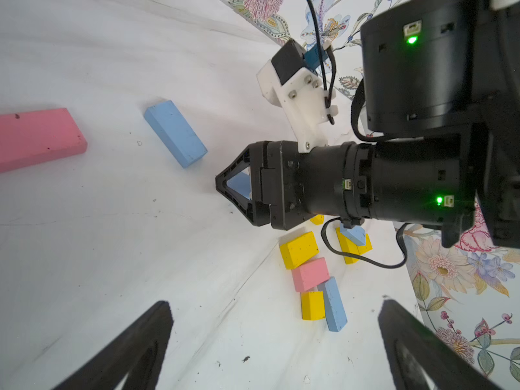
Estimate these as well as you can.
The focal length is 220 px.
Sideways and up-down adjustment to point the claw at the long pink block at pixel column 18, row 141?
Options: right 16 cm; down 5 cm | right 16 cm; up 5 cm | left 16 cm; up 5 cm | left 16 cm; down 5 cm
left 16 cm; up 5 cm

If the end effector travels 20 cm straight along where it's pointed, does it stop short of the long pink block at pixel column 18, row 141?
Options: No | Yes
No

